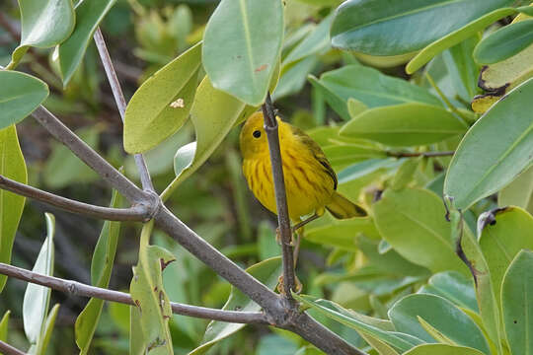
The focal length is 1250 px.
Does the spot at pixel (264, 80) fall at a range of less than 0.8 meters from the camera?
yes
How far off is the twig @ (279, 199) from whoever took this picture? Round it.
~63 centimeters
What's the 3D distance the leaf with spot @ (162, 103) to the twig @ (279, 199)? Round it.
~8 centimeters
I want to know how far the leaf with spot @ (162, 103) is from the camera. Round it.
~64 centimeters
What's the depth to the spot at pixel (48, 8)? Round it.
~62 centimeters
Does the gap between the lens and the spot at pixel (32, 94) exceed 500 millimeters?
yes
